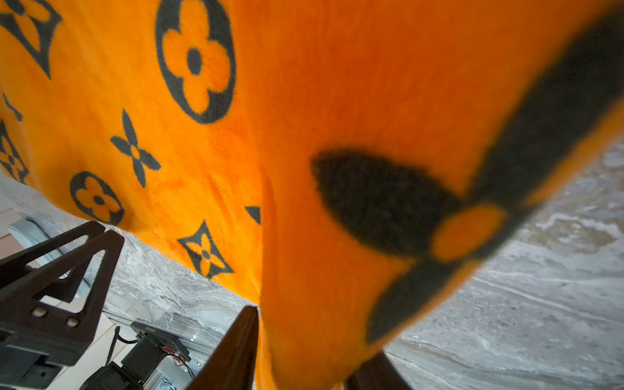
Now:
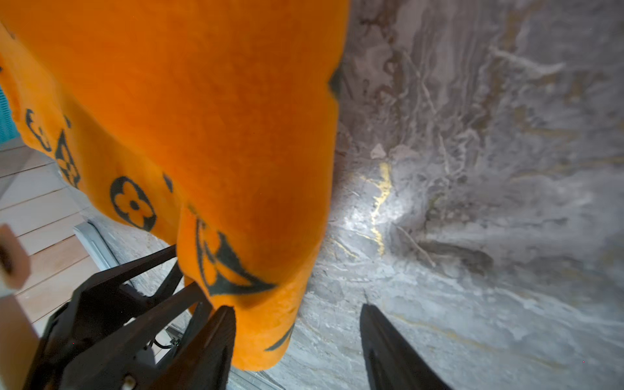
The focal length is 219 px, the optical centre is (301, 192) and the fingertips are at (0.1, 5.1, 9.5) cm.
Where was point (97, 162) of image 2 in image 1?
[53, 155]
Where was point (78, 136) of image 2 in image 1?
[30, 130]
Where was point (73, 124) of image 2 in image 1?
[25, 117]
